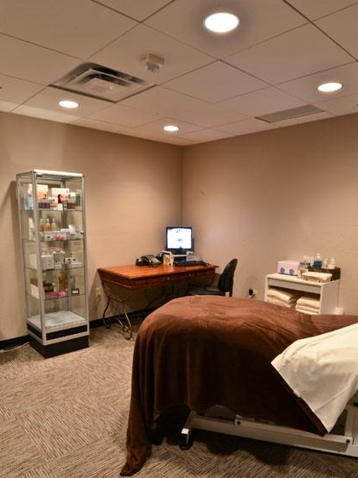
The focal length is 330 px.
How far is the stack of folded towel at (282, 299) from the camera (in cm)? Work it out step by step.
Opposite edges: (265, 293), (296, 301)
Real span ≈ 35.1 cm
Apparent span = √((296 − 265)² + (301 − 293)²) = 32 px
Distance from the camera = focal length × real span / apparent span = 330 × 35.1 / 32 = 362.0 cm
